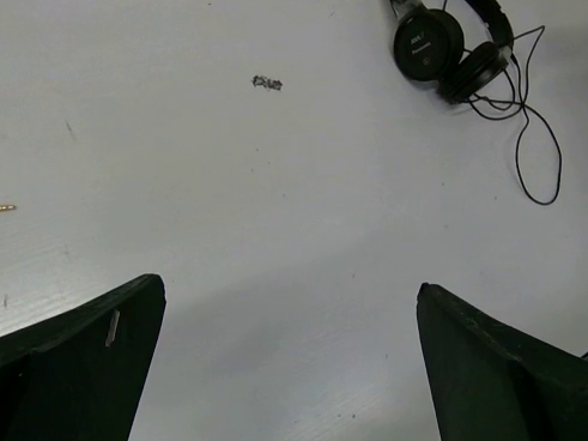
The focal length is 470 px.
Give me the depth of the surface at (413, 231). 18.3 in
Which is at less depth: the surface at (396, 206) or the surface at (25, 270)? the surface at (25, 270)
Between the surface at (213, 157) and the surface at (137, 422), which is further from where the shot was taken? the surface at (213, 157)
Estimate the distance between the camera and the surface at (82, 430). 3.8 in
Need depth of the surface at (94, 225) from the camera. 14.1 in
